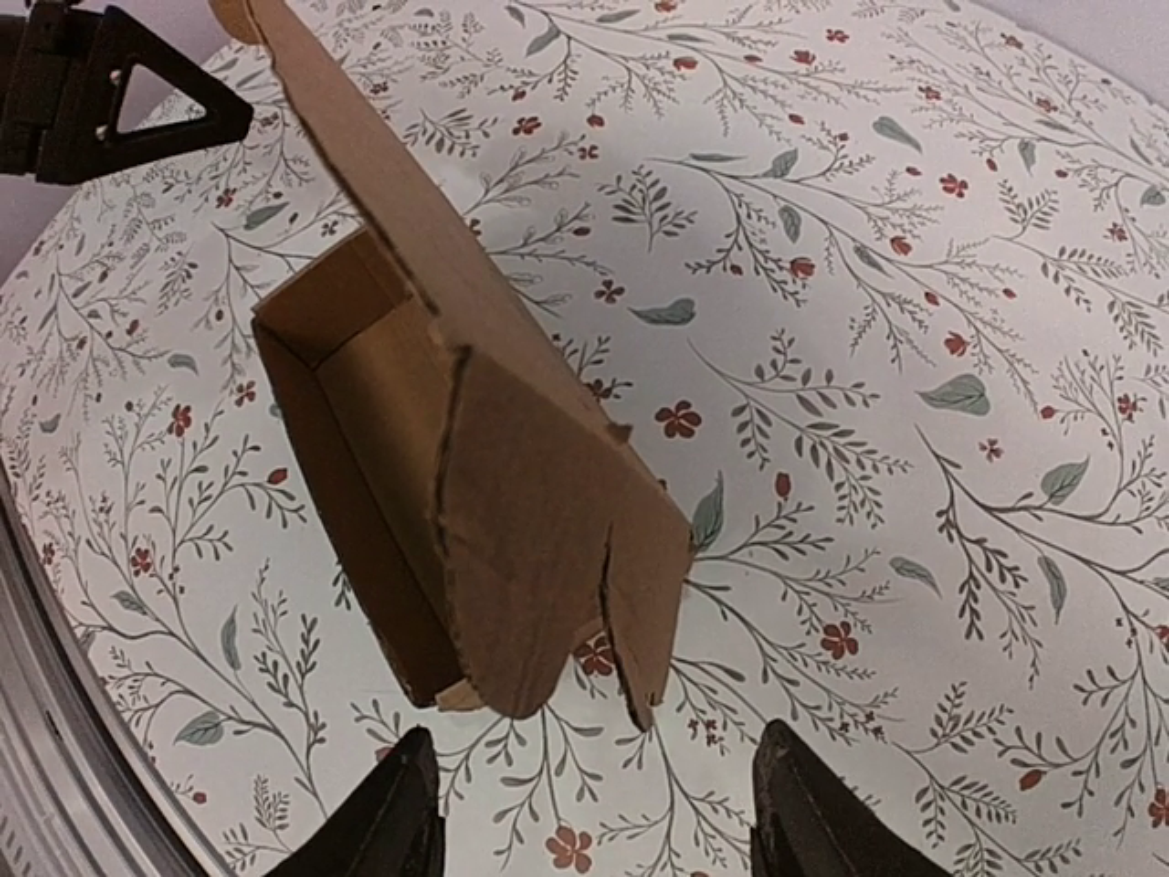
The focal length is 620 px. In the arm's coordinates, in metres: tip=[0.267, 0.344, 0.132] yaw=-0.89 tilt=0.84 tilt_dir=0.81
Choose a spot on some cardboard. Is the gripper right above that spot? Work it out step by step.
Cardboard: pixel (391, 415)
Spot straight below the gripper: (642, 715)
Gap right in the image ≈ -0.104 m
Gap up in the image ≈ 0.123 m
Image right, in the arm's axes = (cos(yaw), sin(yaw)) = (cos(-0.89), sin(-0.89)) = (0.629, -0.777)
Image up, in the arm's axes = (-sin(yaw), cos(yaw)) = (0.777, 0.629)
Move = gap right · image right + gap up · image up = -0.104 · (0.629, -0.777) + 0.123 · (0.777, 0.629) = (0.030, 0.158) m
Target = tip + move = (0.267, 0.344) + (0.030, 0.158) = (0.297, 0.502) m
Distance to move = √(0.030² + 0.158²) = 0.161 m
Lined up (within 0.02 m)? 0.161 ≥ 0.02, so no
